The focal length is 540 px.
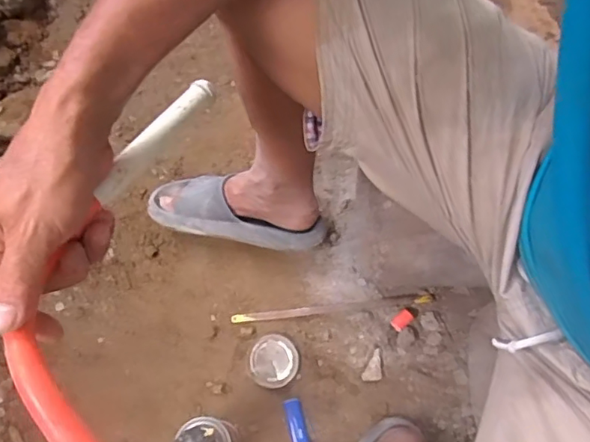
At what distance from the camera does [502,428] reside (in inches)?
18.91

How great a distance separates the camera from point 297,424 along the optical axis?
779 millimetres

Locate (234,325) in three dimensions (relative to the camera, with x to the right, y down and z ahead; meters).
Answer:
(-0.092, 0.160, 0.825)

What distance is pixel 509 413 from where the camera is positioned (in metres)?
0.488

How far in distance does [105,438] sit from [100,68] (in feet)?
2.073

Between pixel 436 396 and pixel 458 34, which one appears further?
pixel 436 396

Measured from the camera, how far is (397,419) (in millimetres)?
762

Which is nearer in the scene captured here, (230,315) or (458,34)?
(458,34)

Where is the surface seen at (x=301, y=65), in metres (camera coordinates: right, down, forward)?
(0.005, -0.131, 0.455)

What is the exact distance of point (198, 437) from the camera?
22.44 inches

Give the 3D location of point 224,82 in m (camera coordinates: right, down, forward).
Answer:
(-0.126, -0.250, 0.974)

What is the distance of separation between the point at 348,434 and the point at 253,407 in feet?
0.471

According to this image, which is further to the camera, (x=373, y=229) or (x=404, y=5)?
(x=373, y=229)

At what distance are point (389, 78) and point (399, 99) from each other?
0.067ft

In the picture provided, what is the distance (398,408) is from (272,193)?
1.196 feet

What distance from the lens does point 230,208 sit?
2.636ft

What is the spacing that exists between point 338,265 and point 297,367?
0.166 m

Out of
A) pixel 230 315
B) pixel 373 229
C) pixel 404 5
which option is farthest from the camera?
pixel 230 315

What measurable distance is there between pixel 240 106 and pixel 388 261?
43.3 cm

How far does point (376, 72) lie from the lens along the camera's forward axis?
0.419 m

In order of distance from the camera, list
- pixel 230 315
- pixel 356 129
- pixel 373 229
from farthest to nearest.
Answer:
pixel 230 315 > pixel 373 229 > pixel 356 129

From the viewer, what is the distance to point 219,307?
2.741 feet

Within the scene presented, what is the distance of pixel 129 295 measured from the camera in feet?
2.819
